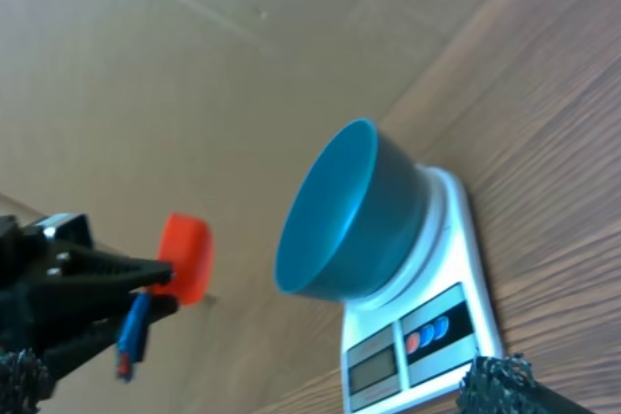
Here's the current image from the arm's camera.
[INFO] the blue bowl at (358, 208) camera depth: 30.8 centimetres
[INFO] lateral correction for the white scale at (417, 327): right
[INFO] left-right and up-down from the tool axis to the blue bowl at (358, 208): 7.2 centimetres right; 5.1 centimetres down
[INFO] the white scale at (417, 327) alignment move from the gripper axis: 11.9 centimetres right; 13.7 centimetres down
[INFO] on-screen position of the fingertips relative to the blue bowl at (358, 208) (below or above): below
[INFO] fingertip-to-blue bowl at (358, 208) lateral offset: 7.2 centimetres right
